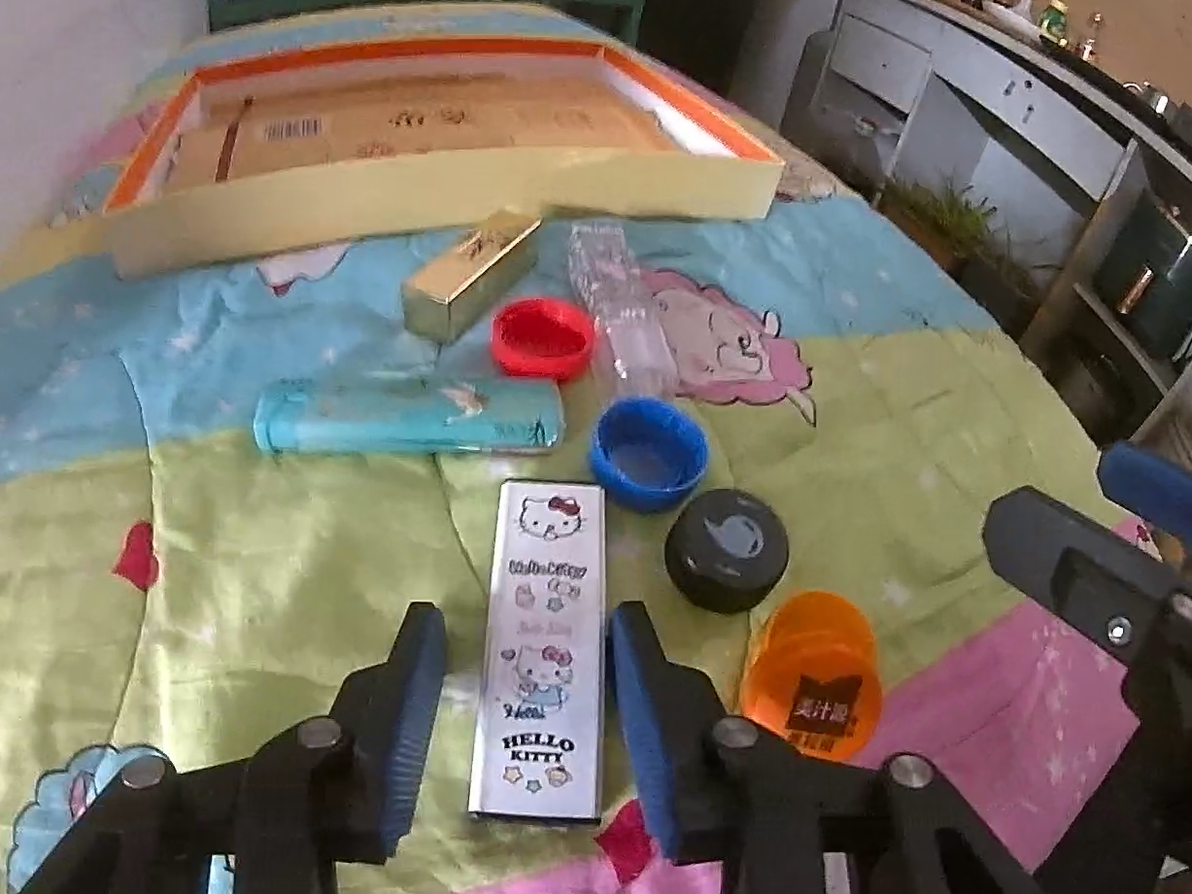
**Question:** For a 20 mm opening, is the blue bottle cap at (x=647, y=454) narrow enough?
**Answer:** nope

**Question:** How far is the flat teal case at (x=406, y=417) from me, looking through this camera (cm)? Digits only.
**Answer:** 15.2

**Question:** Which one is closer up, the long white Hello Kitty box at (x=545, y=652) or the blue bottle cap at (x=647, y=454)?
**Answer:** long white Hello Kitty box

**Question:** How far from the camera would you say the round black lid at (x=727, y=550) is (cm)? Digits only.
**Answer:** 13.3

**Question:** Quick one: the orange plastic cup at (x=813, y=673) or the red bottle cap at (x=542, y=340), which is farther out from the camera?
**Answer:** red bottle cap

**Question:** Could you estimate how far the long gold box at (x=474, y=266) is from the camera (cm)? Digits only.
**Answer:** 18.3

